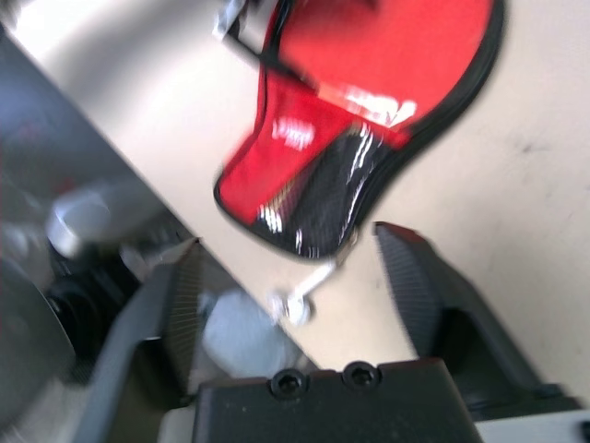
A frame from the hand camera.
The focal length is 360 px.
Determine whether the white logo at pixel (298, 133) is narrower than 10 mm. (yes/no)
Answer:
no
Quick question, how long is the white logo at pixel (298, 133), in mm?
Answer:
38 mm
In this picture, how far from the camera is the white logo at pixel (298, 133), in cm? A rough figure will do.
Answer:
32 cm
